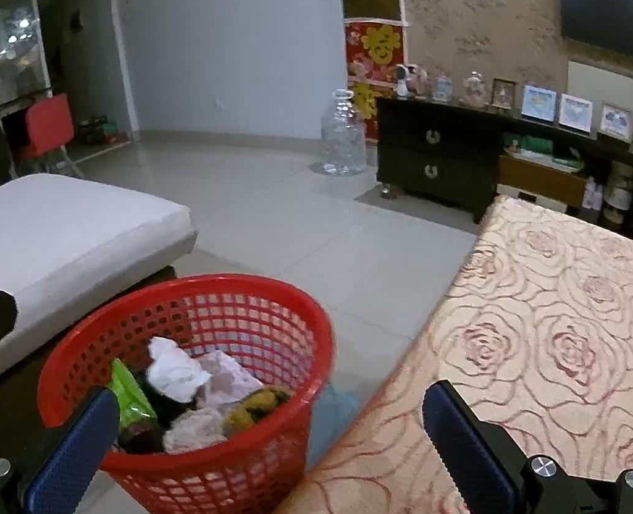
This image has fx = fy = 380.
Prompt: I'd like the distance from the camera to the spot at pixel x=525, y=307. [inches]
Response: It's about 14.4 inches away.

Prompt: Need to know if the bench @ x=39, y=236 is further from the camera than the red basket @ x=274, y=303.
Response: yes

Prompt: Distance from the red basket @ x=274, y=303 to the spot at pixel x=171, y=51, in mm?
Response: Around 3072 millimetres.

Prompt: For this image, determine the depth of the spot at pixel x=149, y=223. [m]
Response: Estimated at 0.536 metres.

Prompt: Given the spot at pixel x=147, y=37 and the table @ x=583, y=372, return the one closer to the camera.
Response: Going with the table @ x=583, y=372.

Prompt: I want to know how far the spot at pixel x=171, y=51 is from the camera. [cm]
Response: About 261.1 centimetres from the camera.

